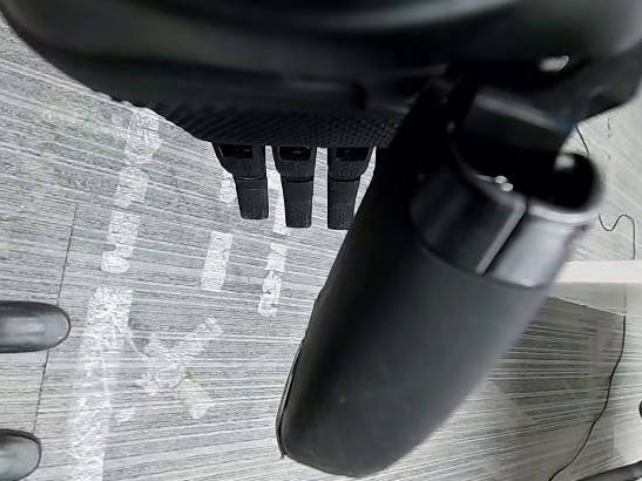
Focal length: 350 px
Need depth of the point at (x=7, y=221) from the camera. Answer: 46 centimeters.
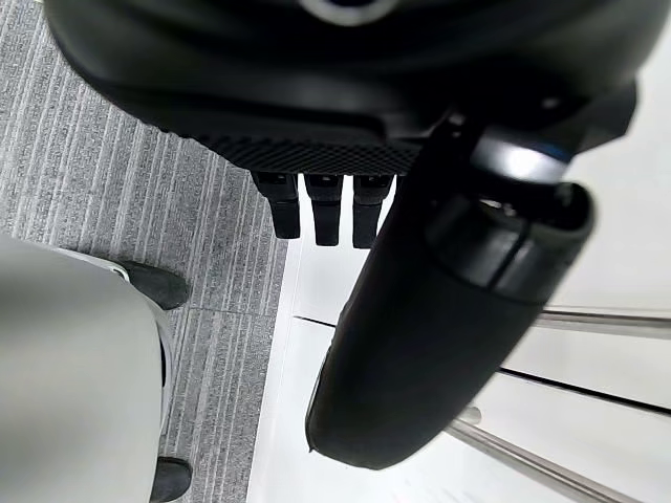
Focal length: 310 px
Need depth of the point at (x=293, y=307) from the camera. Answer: 51 centimeters.
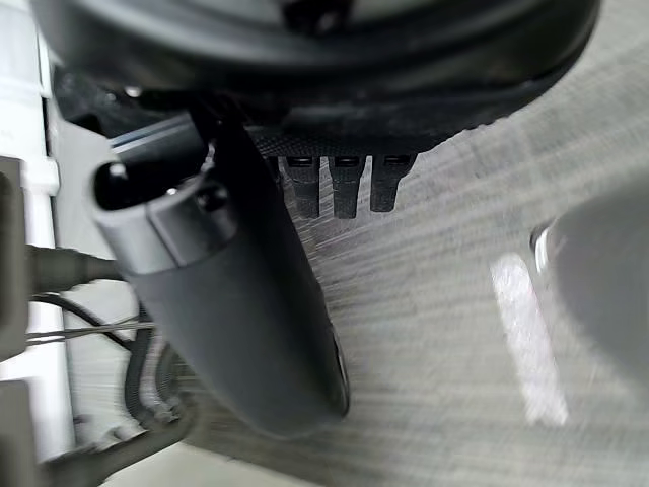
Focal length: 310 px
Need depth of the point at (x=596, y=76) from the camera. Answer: 44 centimeters.
